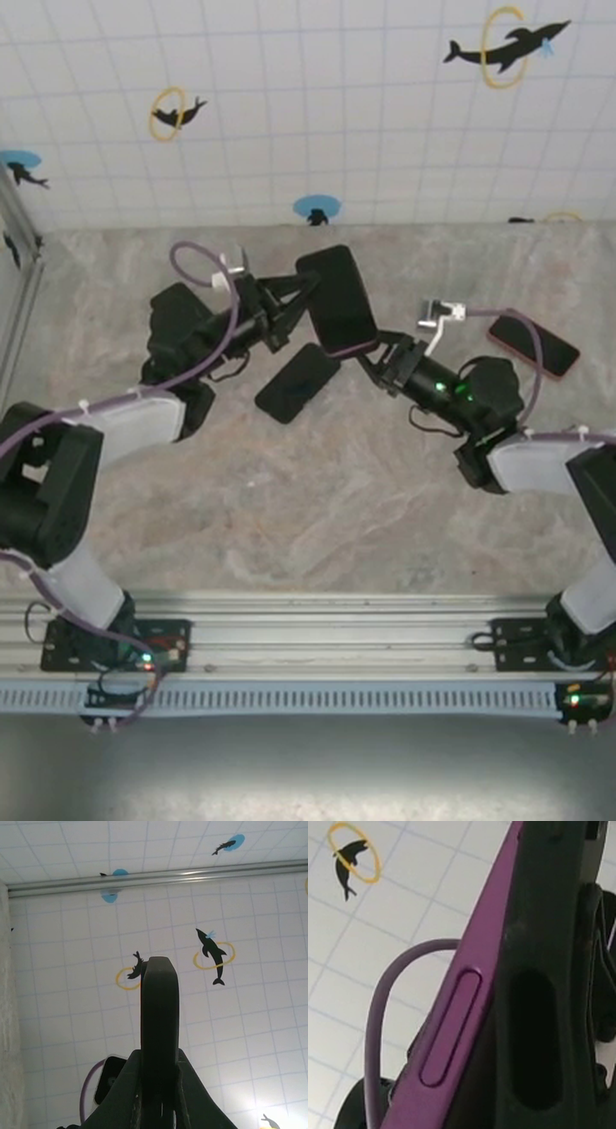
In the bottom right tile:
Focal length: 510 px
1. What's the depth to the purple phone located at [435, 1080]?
Roughly 6.5 cm
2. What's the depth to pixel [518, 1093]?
Roughly 6.3 cm
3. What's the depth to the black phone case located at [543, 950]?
Roughly 6.8 cm
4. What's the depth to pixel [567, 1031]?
Roughly 6.5 cm
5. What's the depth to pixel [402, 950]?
Roughly 76.8 cm
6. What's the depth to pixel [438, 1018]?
Roughly 6.9 cm
